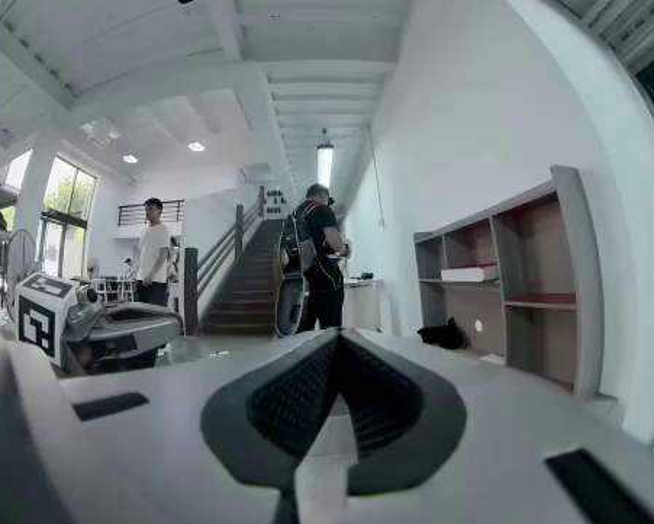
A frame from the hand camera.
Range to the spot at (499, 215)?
About 0.568 m
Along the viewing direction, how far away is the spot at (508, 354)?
About 0.544 m
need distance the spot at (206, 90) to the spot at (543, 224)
About 2.422 m
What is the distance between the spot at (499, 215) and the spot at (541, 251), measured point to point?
About 0.179 m
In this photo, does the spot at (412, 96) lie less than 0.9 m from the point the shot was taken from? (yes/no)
No
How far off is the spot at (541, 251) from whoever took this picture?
About 0.504 m
